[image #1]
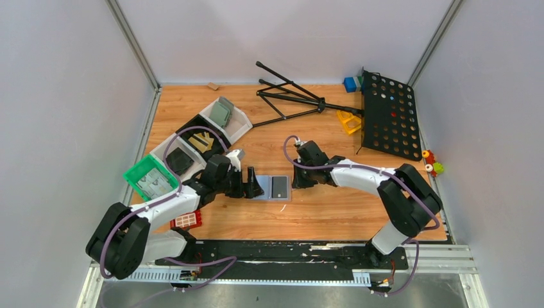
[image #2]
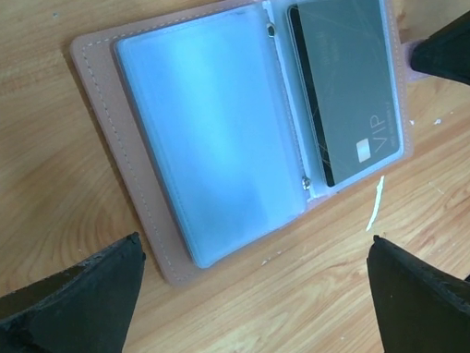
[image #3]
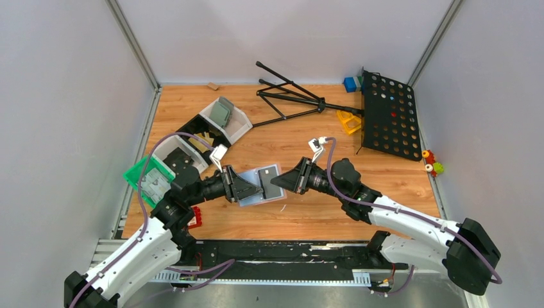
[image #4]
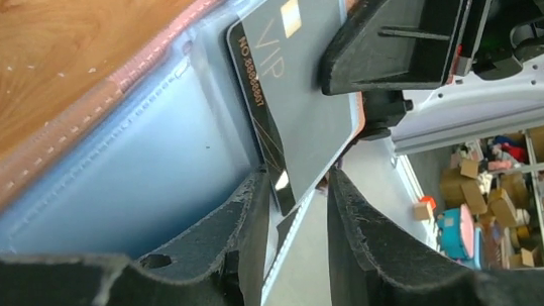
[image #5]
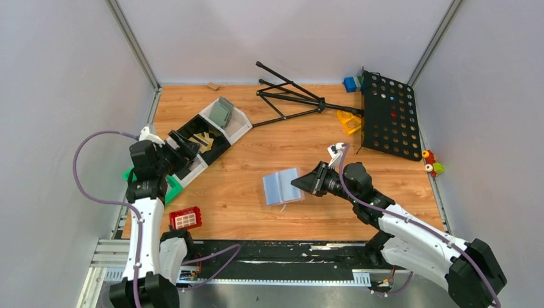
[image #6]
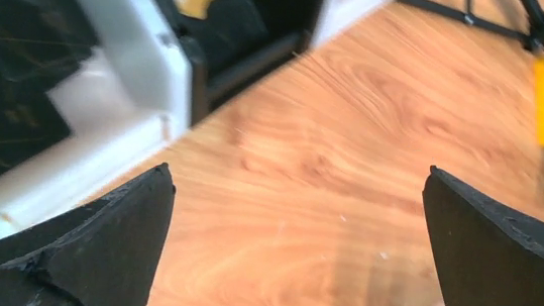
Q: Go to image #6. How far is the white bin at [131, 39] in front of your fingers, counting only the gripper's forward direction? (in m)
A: About 0.10 m, forward only.
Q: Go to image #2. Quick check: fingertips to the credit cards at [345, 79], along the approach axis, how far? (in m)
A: 0.09 m ahead.
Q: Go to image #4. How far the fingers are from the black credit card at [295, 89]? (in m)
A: Around 0.03 m, I'd say.
